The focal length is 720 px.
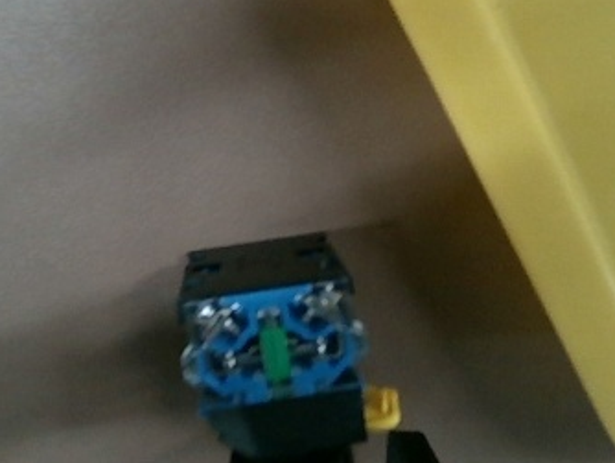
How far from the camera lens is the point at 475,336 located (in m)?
0.18

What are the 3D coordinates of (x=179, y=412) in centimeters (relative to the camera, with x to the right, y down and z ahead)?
(-3.2, 4.5, 17.9)

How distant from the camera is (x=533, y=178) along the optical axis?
0.434ft

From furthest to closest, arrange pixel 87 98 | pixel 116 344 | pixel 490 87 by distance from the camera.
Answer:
pixel 116 344, pixel 87 98, pixel 490 87

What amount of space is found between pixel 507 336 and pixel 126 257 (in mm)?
93

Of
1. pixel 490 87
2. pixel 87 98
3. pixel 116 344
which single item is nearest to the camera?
pixel 490 87

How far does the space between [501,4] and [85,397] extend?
5.23 inches

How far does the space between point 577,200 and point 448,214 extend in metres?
0.04

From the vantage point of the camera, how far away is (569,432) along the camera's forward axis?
0.624 feet

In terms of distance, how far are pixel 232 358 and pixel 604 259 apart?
2.90 inches

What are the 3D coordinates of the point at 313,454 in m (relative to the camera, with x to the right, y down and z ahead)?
(0.001, 0.047, 0.155)

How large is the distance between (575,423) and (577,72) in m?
0.09

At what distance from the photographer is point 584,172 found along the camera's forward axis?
166 mm

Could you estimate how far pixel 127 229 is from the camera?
16.1cm

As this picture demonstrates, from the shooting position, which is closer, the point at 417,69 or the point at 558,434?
the point at 417,69

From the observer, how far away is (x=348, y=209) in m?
0.16

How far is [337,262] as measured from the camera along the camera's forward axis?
15.4cm

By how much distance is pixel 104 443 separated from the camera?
17.9cm

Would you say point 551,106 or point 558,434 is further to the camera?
point 558,434

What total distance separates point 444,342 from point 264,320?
55mm

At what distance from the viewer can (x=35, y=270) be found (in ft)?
0.53

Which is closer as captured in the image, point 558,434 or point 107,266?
point 107,266

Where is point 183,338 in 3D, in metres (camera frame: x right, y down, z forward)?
(-0.030, 0.026, 0.172)
